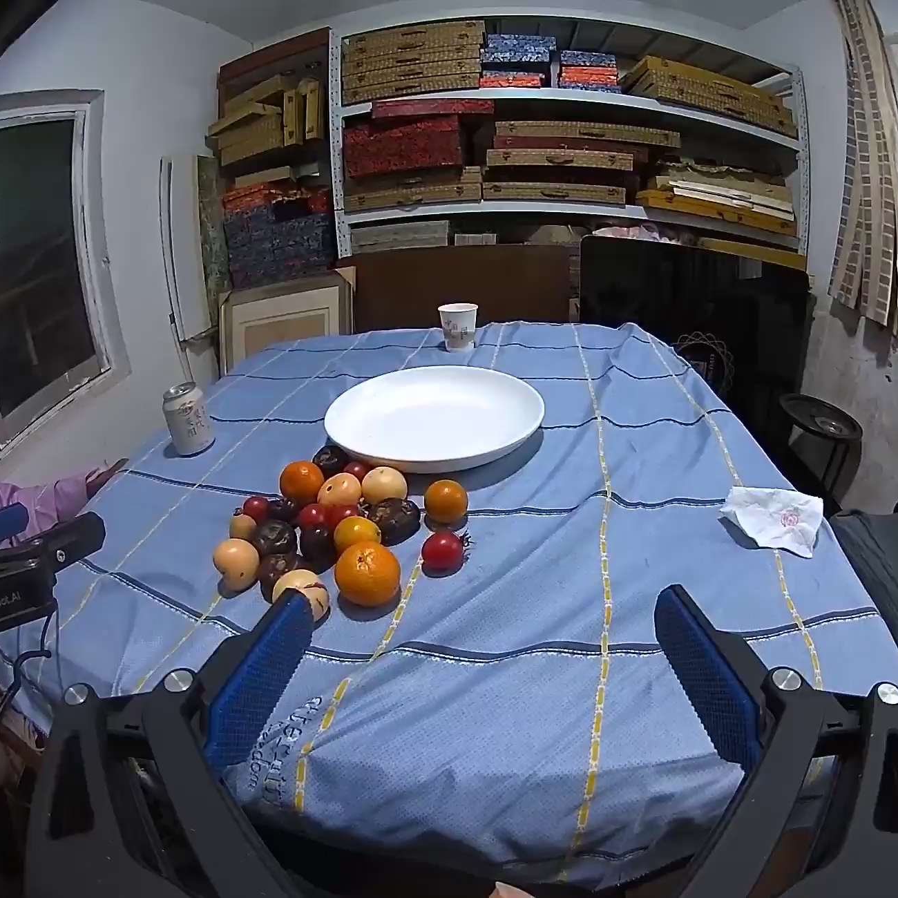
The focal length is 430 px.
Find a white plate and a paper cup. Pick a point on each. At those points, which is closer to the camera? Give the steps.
White plate: pixel (435, 419), depth ~ 52.2 cm
Paper cup: pixel (458, 316), depth ~ 72.8 cm
Compare the depths: 52.2 < 72.8
Closer to the camera: white plate
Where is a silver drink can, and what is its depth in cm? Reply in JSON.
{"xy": [182, 403], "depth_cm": 44.9}
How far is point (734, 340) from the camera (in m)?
1.41
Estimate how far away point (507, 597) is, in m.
0.28
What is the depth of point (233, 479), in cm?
43.5
